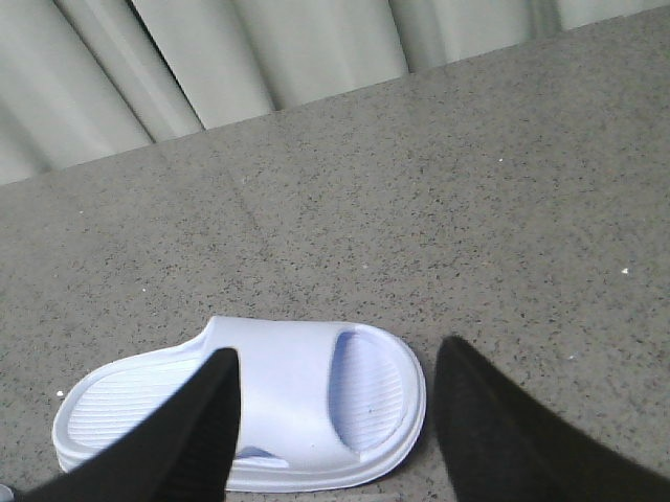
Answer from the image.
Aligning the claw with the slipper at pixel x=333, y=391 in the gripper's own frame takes 0.2 centimetres left and 10.6 centimetres down.
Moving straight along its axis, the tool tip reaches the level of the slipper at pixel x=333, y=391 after 13.5 centimetres.
